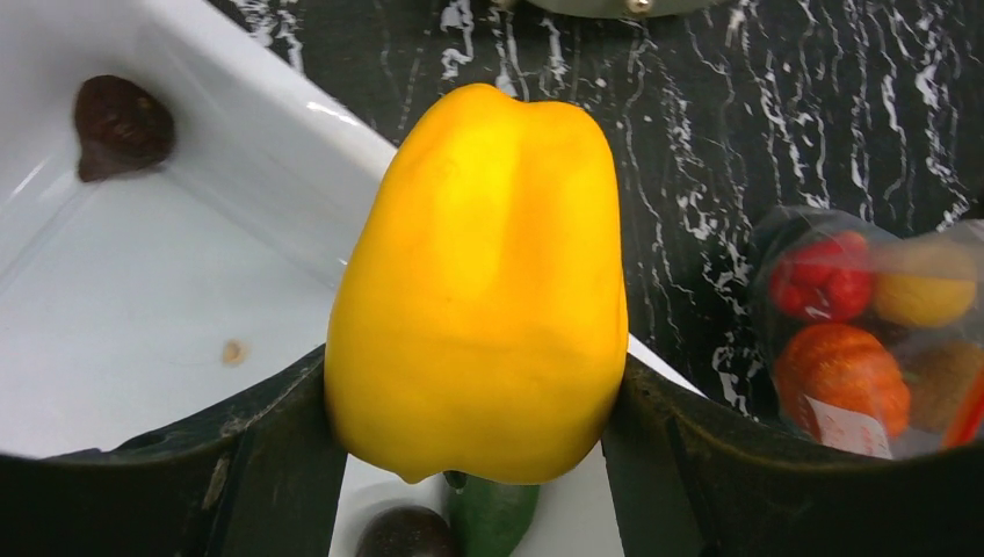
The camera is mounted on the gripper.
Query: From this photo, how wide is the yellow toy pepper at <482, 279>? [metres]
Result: About 0.059 metres.
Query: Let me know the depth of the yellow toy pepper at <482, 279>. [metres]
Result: About 0.099 metres.
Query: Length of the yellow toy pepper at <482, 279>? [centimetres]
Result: About 8.5 centimetres.
